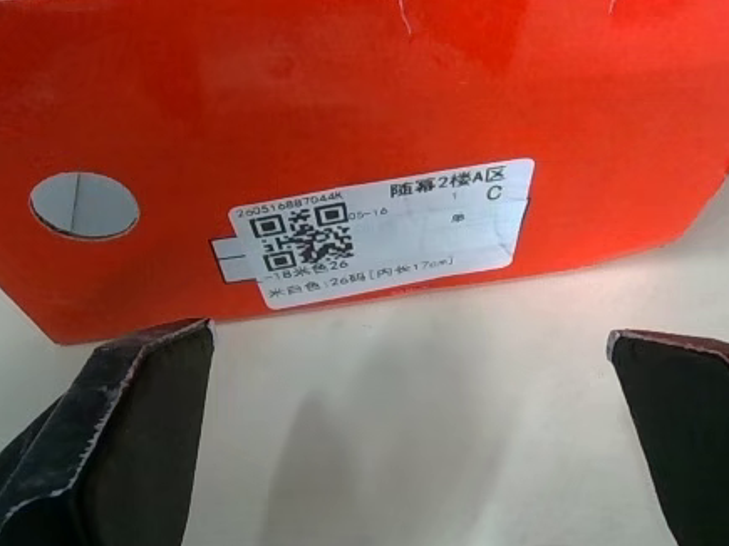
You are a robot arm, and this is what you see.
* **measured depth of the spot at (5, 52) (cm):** 9
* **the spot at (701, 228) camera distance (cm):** 16
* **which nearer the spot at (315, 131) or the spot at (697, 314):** spot at (315, 131)
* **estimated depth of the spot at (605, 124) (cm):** 12
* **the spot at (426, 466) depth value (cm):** 13
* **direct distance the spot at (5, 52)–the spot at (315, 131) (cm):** 4
